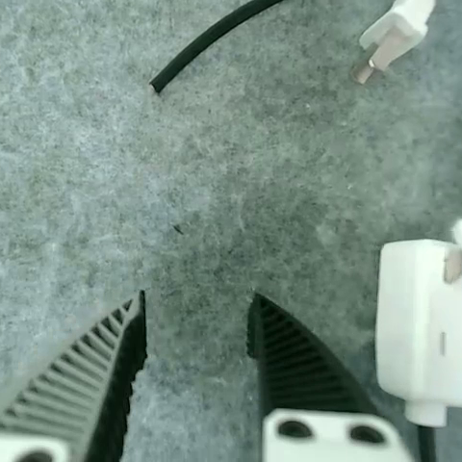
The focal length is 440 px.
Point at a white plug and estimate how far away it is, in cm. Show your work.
Pixel: (436, 322)
Opposite edges: (431, 426), (440, 242)
Apparent span = √((440 − 431)² + (426 − 242)²) = 184 px
Physical span ≈ 5.0 cm
Distance from the camera = focal length × physical span / apparent span = 440 × 5.0 / 184 = 12.0 cm
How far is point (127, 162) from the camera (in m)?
0.136
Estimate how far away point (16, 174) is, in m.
0.135
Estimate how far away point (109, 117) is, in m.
0.137
